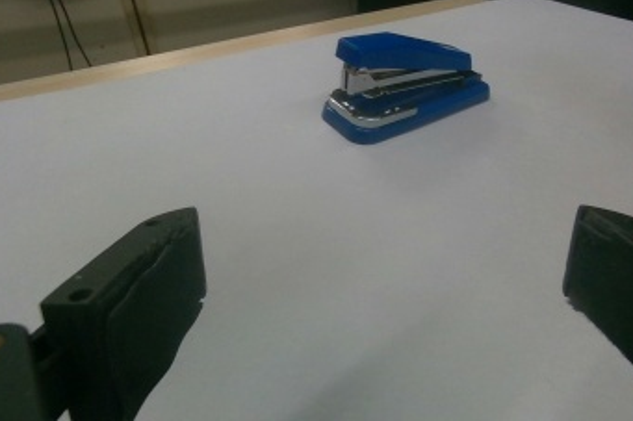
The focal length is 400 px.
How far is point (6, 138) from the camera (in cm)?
26.8
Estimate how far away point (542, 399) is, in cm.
14.5
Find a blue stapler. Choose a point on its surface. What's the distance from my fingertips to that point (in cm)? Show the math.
Where the fingertips would meet: pixel (376, 225), depth ≈ 11.4 cm
Blue stapler: pixel (411, 82), depth ≈ 28.9 cm
Forward = object depth - fingertip depth = 28.9 - 11.4 = 17.5 cm
Right of the fingertips ≈ 4.0 cm
Down from the fingertips ≈ -9.1 cm
Distance = √(forward² + right² + down²) = √(17.5² + 4.0² + (-9.1)²) = 20.1 cm
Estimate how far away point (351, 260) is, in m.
0.19
